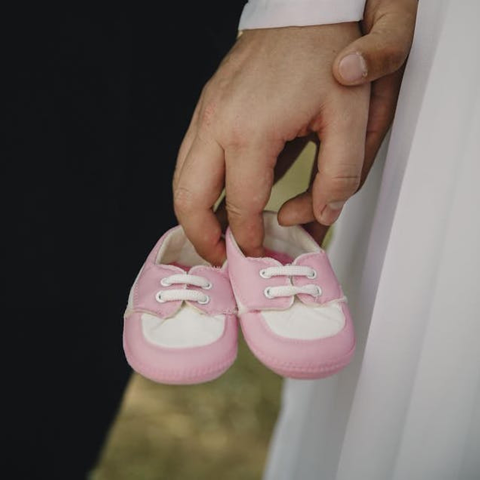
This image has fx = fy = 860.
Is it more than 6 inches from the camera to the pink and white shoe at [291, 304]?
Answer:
yes
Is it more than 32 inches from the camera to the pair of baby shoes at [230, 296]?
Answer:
no
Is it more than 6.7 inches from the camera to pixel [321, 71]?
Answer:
yes
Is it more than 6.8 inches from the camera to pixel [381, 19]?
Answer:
yes
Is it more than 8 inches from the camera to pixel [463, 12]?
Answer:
yes
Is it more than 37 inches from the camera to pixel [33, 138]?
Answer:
no
